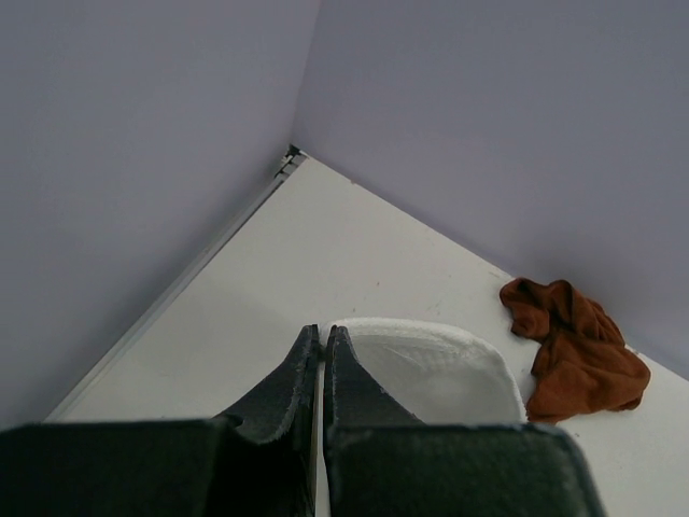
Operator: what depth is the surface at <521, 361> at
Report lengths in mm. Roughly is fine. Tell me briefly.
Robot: The surface at <521, 361> sits 629mm from the camera.
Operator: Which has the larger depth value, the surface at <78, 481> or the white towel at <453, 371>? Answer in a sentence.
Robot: Of the surface at <78, 481> and the white towel at <453, 371>, the more remote from the camera is the white towel at <453, 371>.
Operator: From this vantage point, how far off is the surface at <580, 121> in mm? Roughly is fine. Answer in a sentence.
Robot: The distance between the lens and the surface at <580, 121> is 514mm.
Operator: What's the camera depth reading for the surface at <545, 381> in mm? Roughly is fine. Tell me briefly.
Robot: The camera depth at the surface at <545, 381> is 579mm.
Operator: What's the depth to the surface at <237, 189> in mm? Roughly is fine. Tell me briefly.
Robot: The camera is separated from the surface at <237, 189> by 637mm.
